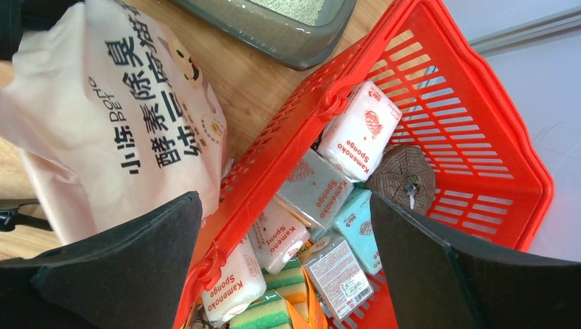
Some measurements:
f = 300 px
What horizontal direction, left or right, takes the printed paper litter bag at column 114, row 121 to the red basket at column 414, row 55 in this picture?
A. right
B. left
A.
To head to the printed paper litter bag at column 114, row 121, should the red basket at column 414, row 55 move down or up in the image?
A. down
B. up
A.
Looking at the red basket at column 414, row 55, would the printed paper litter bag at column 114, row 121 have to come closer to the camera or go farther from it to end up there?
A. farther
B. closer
A.
